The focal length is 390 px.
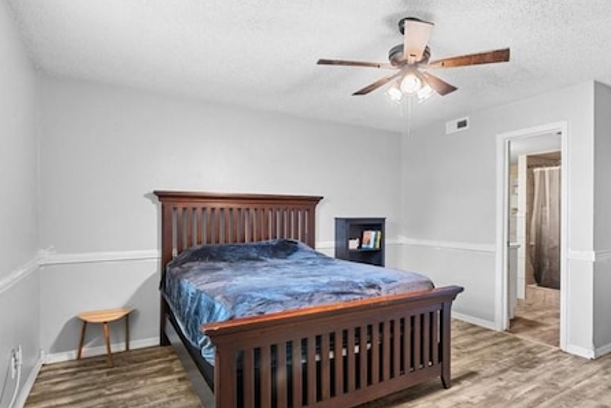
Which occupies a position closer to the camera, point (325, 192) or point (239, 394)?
point (239, 394)

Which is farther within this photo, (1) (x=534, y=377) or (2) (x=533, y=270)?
(2) (x=533, y=270)

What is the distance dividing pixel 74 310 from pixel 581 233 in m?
4.50

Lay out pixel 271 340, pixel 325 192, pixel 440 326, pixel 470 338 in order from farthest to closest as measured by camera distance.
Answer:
1. pixel 325 192
2. pixel 470 338
3. pixel 440 326
4. pixel 271 340

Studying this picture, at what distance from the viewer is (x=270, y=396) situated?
2.04 meters

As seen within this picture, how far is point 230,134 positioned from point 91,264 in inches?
71.0

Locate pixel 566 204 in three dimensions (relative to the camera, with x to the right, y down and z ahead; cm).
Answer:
(239, 1, 329)

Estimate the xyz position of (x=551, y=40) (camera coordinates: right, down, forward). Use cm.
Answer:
(165, -109, 247)

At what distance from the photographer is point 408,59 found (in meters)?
2.34

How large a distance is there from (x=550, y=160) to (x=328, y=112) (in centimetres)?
397

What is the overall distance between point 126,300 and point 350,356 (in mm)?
2450

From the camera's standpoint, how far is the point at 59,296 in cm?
359

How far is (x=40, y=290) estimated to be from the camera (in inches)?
139

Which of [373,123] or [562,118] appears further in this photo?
[373,123]

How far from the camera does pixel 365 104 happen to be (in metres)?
4.14

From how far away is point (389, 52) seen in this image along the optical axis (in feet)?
8.66

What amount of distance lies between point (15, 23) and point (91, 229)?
5.55 feet

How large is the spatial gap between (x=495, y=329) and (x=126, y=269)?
3754 millimetres

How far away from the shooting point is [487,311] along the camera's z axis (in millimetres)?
4062

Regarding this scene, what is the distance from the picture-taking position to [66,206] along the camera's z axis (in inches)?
144

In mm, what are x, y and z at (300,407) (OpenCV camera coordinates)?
(-18, 1119, 2101)

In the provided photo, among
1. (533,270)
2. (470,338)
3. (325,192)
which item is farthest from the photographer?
(533,270)

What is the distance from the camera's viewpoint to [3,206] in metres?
2.31
